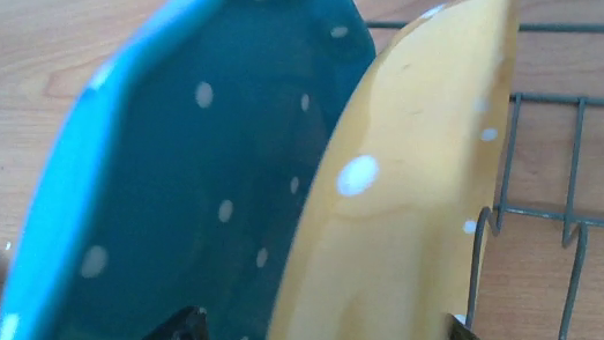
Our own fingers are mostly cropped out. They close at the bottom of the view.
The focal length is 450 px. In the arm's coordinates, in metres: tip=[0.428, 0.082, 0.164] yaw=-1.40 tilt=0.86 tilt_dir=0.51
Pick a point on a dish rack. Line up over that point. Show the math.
Dish rack: at (571, 236)
Spot straight below the gripper: (319, 327)
Offset right in the picture ~ 0.070 m
Offset up in the picture ~ 0.038 m
Picture right, in the arm's axes = (cos(yaw), sin(yaw)) = (cos(-1.40), sin(-1.40)) = (0.170, -0.985)
Picture up, in the arm's axes = (-sin(yaw), cos(yaw)) = (0.985, 0.170)
Move = offset right * picture right + offset up * picture up = 0.070 * (0.170, -0.985) + 0.038 * (0.985, 0.170) = (0.049, -0.062) m
New position = tip + move = (0.428, 0.082) + (0.049, -0.062) = (0.477, 0.020) m
Length of the move = sqrt(0.049**2 + (-0.062)**2) = 0.079 m
Lined up before the move (within 0.02 m)? 0.079 >= 0.02, so no
